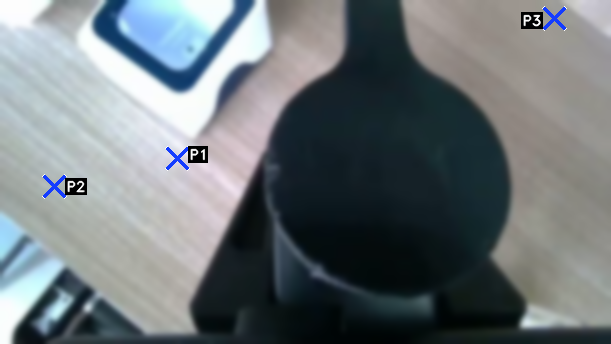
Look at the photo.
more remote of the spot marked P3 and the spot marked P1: The spot marked P3
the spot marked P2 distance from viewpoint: 26 cm
